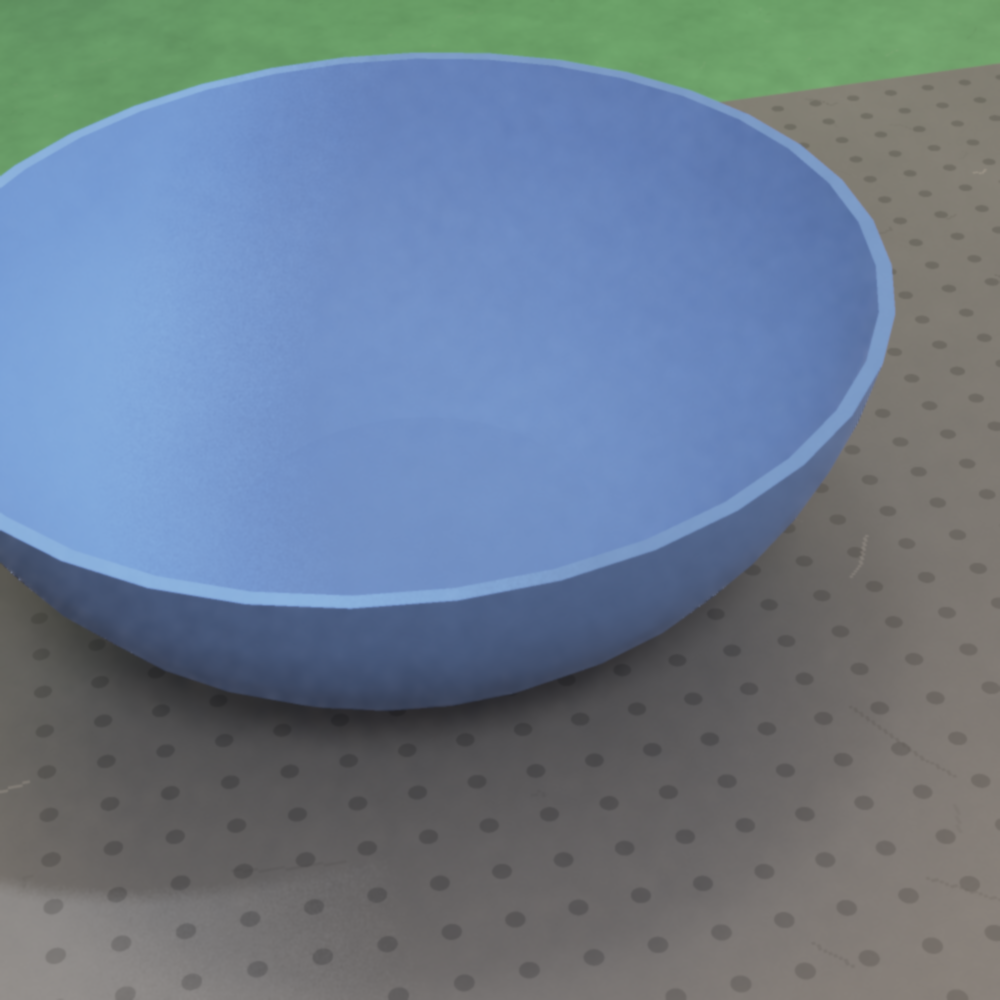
The distance between the lens and the point at (739,144) is 17 inches.
The bowl at (419,370) and the point at (867,369) differ in depth, and the closer of them is the point at (867,369).
From the lens, the point at (524,555) is about 17 inches away.
In this image, the point at (43,132) is behind the point at (295,624) by roughly 67 inches.
The distance from the point at (43,132) to the bowl at (419,370) is 65 inches.
The point at (226,273) lies at roughly 19 inches from the camera.
The picture puts the point at (33,662) at a depth of 16 inches.
